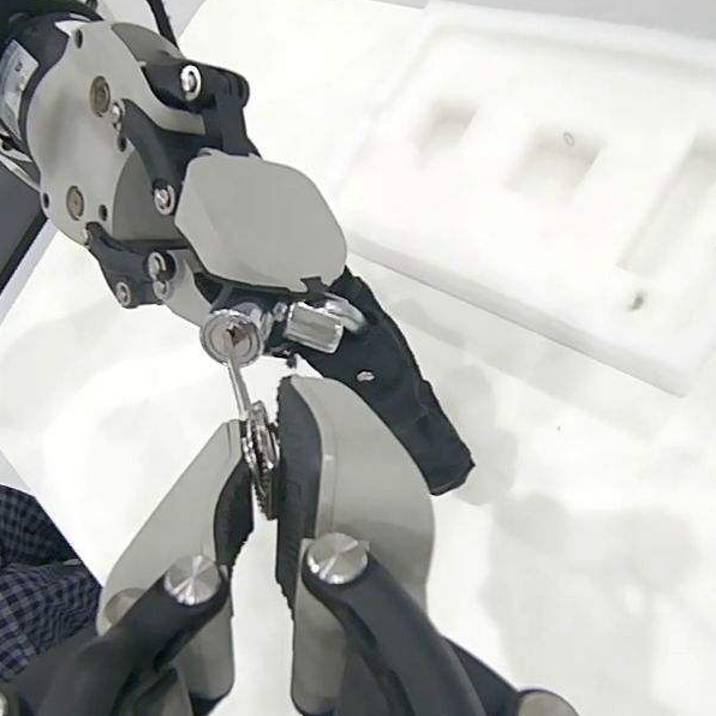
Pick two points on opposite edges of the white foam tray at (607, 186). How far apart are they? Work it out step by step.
True span ≈ 21.6 cm
Edge pixels: (513, 320), (640, 29)
Span in the image = √((640 − 513)² + (320 − 29)²) = 318 px
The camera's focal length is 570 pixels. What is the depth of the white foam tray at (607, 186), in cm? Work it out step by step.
Distance = focal length × true span / span in the image = 570 × 21.6 / 318 = 38.7 cm
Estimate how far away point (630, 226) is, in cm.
35.9
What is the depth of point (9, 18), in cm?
20.1
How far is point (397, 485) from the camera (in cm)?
9.6
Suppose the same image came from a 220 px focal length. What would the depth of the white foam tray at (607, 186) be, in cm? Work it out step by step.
Distance = focal length × true span / span in the image = 220 × 21.6 / 318 = 14.9 cm
